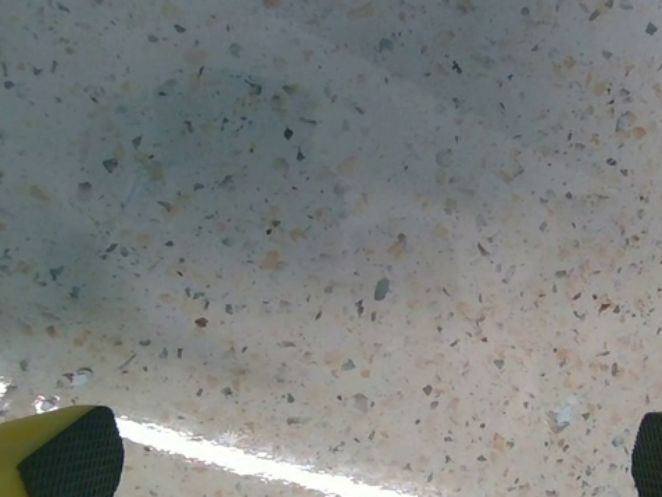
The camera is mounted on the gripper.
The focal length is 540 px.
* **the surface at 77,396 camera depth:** 12.1 cm
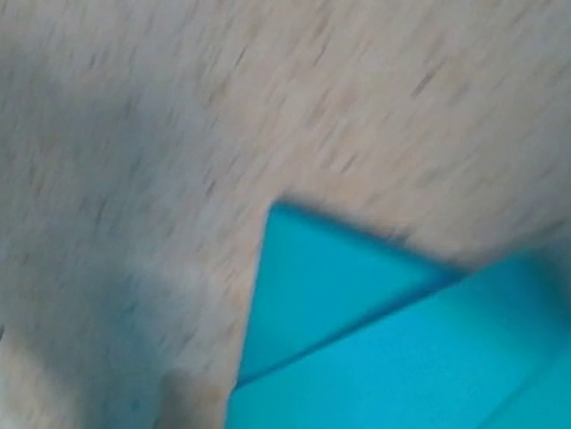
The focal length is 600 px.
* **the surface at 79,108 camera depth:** 22.1 cm
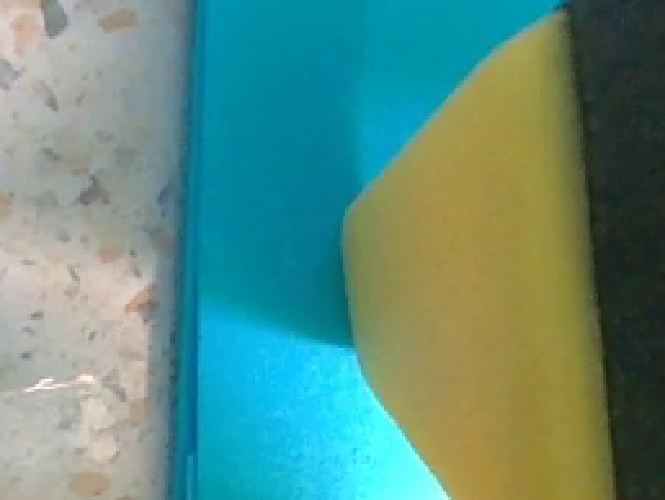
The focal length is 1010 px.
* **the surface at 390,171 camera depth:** 7.6 cm
